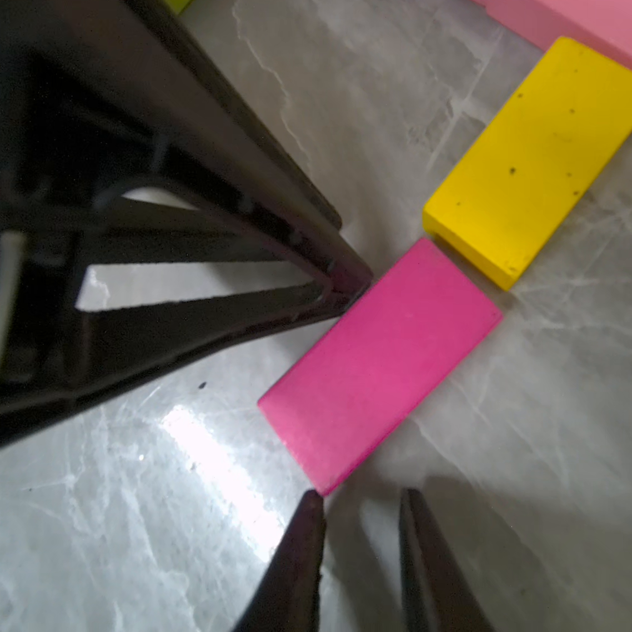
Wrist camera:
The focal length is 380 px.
the pink block seen at x=356, y=385 real width: 1.1 in
the pink block seen at x=356, y=385 size along longest axis: 2.3 in
the yellow block seen at x=563, y=124 depth (from camera): 3.8 in
sensor-to-pink block seen at x=356, y=385 distance: 3.6 in
